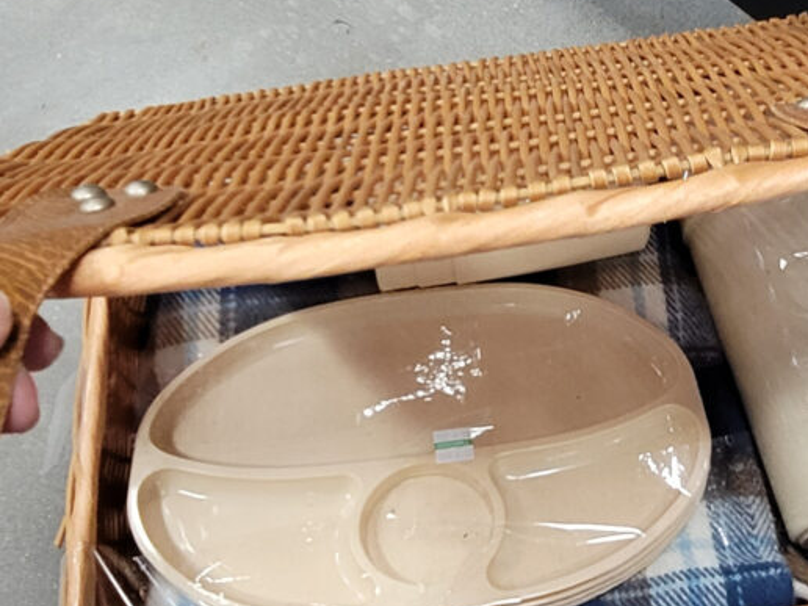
The photo places the divided beige plate @ (420, 461) at a depth of 64 centimeters.
